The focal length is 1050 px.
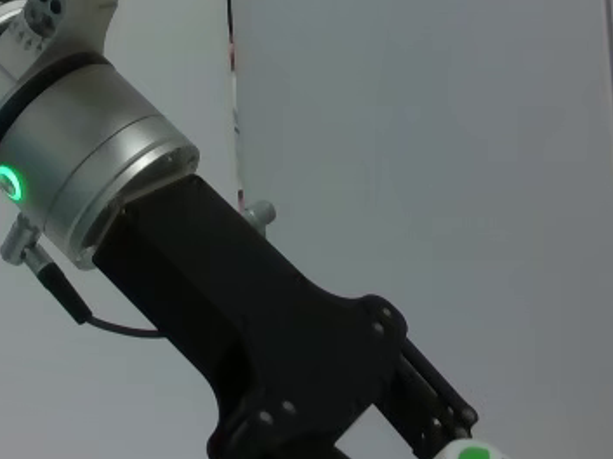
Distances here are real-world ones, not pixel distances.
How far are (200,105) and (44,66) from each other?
62.7 cm

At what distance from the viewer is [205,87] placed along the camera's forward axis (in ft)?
3.123

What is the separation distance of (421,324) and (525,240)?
0.117 metres

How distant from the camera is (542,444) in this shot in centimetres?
70.9

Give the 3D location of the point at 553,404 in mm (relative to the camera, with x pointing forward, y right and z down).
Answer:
(700, 157, 112)

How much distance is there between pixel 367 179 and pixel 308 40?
13.8 cm

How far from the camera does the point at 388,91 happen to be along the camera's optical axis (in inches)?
31.90

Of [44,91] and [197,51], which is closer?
[44,91]

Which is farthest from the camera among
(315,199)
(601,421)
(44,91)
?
(315,199)

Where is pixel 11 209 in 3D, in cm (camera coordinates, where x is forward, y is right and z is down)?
(85.2, -24.3, -1.6)

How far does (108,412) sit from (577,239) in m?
0.425

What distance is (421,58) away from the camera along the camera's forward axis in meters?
0.780

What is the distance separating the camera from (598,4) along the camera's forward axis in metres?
0.661

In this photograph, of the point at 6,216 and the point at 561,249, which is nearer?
the point at 561,249

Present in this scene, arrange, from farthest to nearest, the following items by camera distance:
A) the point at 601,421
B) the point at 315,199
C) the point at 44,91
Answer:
the point at 315,199 → the point at 601,421 → the point at 44,91

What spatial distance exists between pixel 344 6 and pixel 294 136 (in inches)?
4.81

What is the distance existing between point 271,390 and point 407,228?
496 millimetres

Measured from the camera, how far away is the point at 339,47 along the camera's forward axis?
0.853 meters

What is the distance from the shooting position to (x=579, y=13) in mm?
671

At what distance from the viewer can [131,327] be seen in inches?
35.57

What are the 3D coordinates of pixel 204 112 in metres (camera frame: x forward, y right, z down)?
(0.950, -0.093, -0.107)

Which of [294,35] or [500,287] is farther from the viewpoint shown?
[294,35]

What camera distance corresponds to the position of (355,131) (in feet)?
2.759
